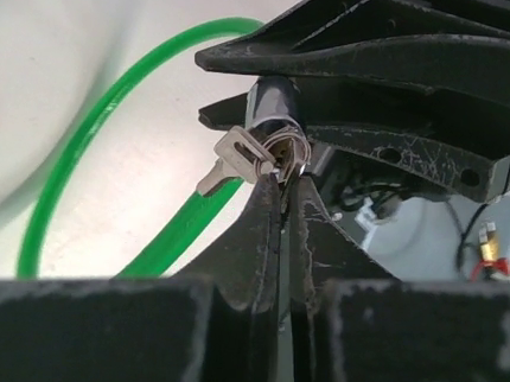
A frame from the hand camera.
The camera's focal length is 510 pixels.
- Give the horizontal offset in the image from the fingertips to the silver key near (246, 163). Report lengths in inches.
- left by 0.5 inches
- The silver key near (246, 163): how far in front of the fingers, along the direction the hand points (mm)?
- 6 millimeters
